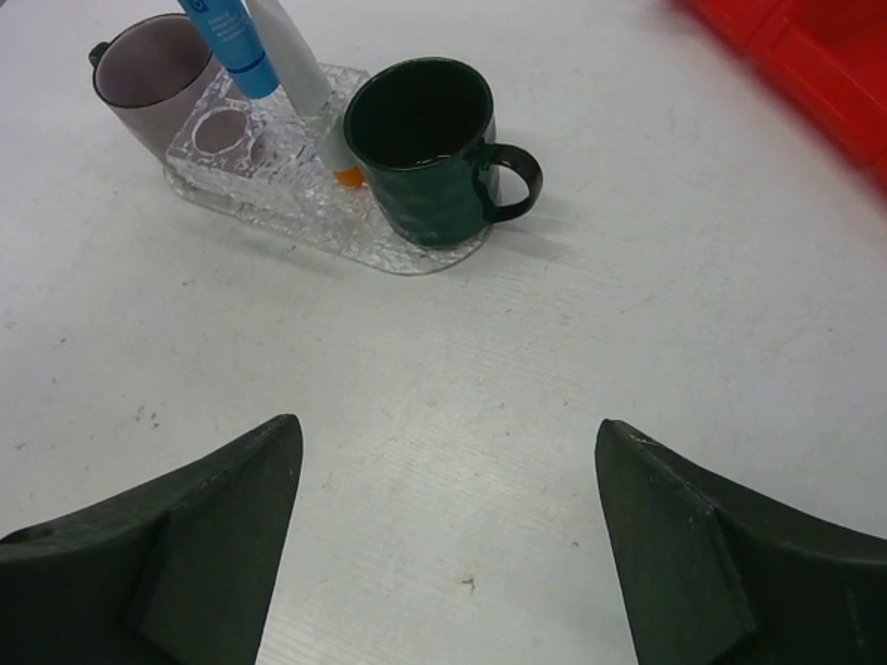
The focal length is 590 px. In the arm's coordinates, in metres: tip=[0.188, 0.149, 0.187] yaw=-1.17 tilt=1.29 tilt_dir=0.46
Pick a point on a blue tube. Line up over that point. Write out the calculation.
Blue tube: at (223, 21)
Where the gripper would land: (511, 530)
Offset right in the image ≈ -0.144 m
Offset up in the image ≈ 0.265 m
Image right, in the arm's axes = (cos(yaw), sin(yaw)) = (cos(-1.17), sin(-1.17)) = (0.390, -0.921)
Image up, in the arm's axes = (-sin(yaw), cos(yaw)) = (0.921, 0.390)
Move = offset right · image right + offset up · image up = -0.144 · (0.390, -0.921) + 0.265 · (0.921, 0.390) = (0.188, 0.236) m
New position = tip + move = (0.188, 0.149) + (0.188, 0.236) = (0.376, 0.385) m
Length of the move = √(0.188² + 0.236²) = 0.302 m
Lined up before moving (within 0.02 m)? 0.302 ≥ 0.02, so no
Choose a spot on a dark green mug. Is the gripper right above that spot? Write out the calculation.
Dark green mug: at (419, 126)
Where the gripper would land: (511, 530)
Offset right in the image ≈ -0.049 m
Offset up in the image ≈ 0.256 m
Image right, in the arm's axes = (cos(yaw), sin(yaw)) = (cos(-1.17), sin(-1.17)) = (0.390, -0.921)
Image up, in the arm's axes = (-sin(yaw), cos(yaw)) = (0.921, 0.390)
Move = offset right · image right + offset up · image up = -0.049 · (0.390, -0.921) + 0.256 · (0.921, 0.390) = (0.217, 0.145) m
New position = tip + move = (0.188, 0.149) + (0.217, 0.145) = (0.405, 0.294) m
Length of the move = √(0.217² + 0.145²) = 0.261 m
Lined up (within 0.02 m)? 0.261 ≥ 0.02, so no
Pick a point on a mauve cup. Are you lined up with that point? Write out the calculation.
Mauve cup: at (156, 67)
Where the gripper would land: (511, 530)
Offset right in the image ≈ -0.249 m
Offset up in the image ≈ 0.329 m
Image right, in the arm's axes = (cos(yaw), sin(yaw)) = (cos(-1.17), sin(-1.17)) = (0.390, -0.921)
Image up, in the arm's axes = (-sin(yaw), cos(yaw)) = (0.921, 0.390)
Move = offset right · image right + offset up · image up = -0.249 · (0.390, -0.921) + 0.329 · (0.921, 0.390) = (0.206, 0.358) m
New position = tip + move = (0.188, 0.149) + (0.206, 0.358) = (0.394, 0.507) m
Length of the move = √(0.206² + 0.358²) = 0.413 m
Lined up (within 0.02 m)? 0.413 ≥ 0.02, so no
